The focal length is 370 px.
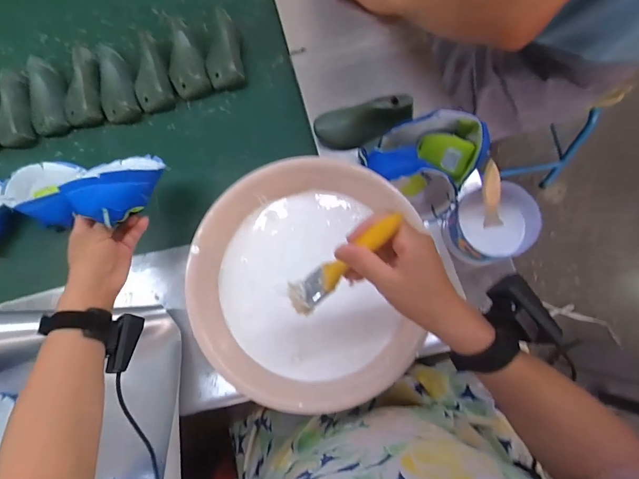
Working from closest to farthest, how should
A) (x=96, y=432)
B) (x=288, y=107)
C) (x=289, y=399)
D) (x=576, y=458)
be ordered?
(x=576, y=458)
(x=96, y=432)
(x=289, y=399)
(x=288, y=107)

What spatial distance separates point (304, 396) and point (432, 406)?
0.630ft

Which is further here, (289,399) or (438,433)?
(289,399)

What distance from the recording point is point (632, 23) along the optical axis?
0.564 metres

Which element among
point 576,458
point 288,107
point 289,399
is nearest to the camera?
point 576,458

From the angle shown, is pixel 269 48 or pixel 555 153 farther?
pixel 555 153

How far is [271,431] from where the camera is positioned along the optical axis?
0.585m

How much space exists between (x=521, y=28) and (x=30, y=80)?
2.680ft

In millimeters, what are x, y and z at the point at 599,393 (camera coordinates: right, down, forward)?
(875, 481, 1157)

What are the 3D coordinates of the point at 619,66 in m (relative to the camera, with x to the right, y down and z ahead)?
(0.524, -0.303, 0.646)

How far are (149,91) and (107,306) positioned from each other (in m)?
0.416

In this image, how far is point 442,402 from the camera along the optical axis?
0.519 metres

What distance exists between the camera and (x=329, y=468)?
327 mm

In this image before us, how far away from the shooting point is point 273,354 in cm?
49.6

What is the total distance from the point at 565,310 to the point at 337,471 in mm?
1220

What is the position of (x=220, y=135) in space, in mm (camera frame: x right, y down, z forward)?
(-178, -187, 667)

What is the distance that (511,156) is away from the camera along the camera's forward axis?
1.314 meters

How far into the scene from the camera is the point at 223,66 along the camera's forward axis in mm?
666

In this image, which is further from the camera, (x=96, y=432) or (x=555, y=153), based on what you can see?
(x=555, y=153)

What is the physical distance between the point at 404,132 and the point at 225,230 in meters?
0.289

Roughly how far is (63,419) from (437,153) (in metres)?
0.558

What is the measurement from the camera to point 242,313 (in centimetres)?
50.6

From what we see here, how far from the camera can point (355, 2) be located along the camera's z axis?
2.266ft
